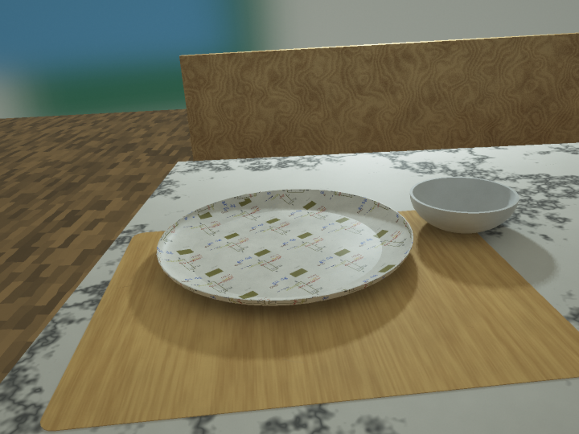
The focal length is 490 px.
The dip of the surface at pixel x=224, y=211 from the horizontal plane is 23 degrees.
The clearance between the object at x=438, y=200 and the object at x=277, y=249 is 17 millimeters.
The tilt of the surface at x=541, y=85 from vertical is 0 degrees.
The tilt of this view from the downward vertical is 67 degrees.
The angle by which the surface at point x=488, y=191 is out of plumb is 22 degrees.
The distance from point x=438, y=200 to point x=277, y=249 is 209 millimeters.
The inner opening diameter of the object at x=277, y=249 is 258 millimeters.
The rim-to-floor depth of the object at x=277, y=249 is 16 millimeters.
